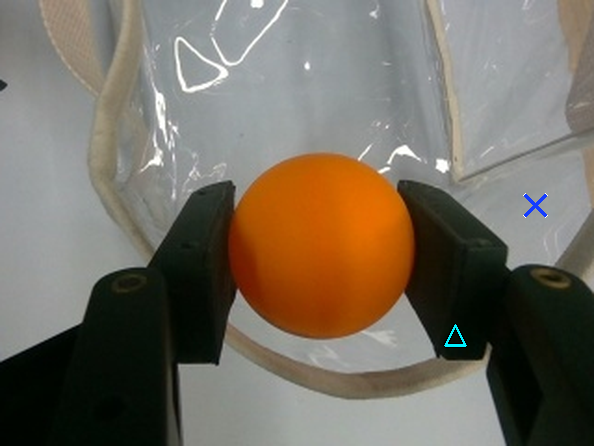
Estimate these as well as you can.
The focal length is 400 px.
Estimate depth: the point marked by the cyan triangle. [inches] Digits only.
3.2
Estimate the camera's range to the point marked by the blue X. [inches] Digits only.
12.5
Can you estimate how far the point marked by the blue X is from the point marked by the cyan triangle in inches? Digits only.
11.2
